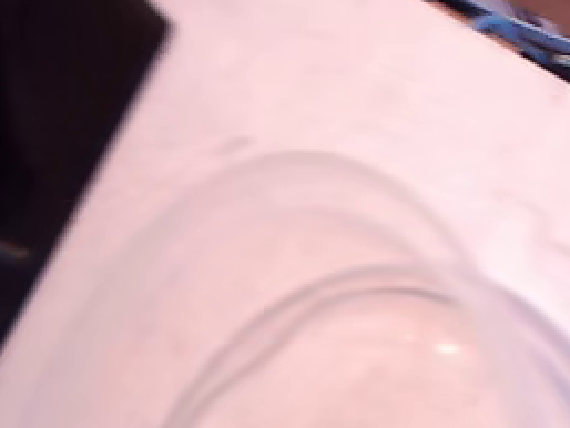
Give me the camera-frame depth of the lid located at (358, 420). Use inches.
11.9
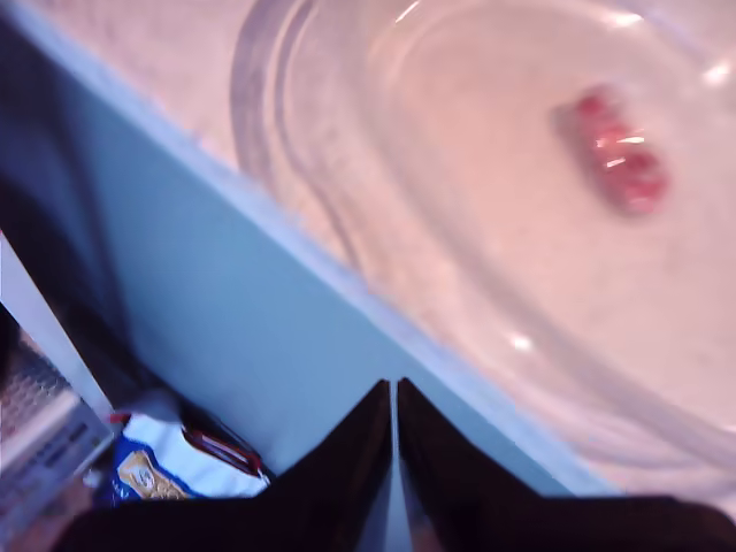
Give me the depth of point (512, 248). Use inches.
8.1
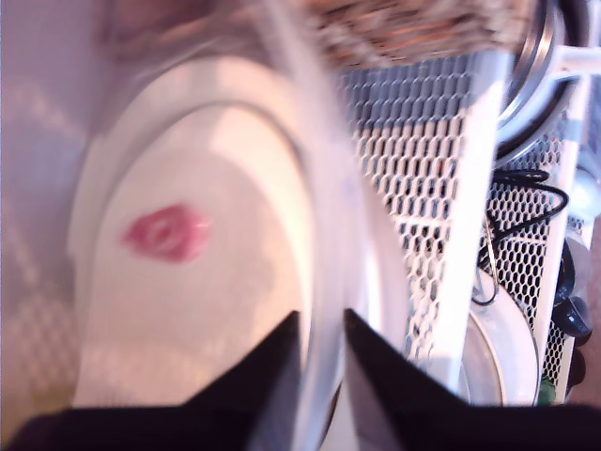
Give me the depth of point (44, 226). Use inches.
13.4
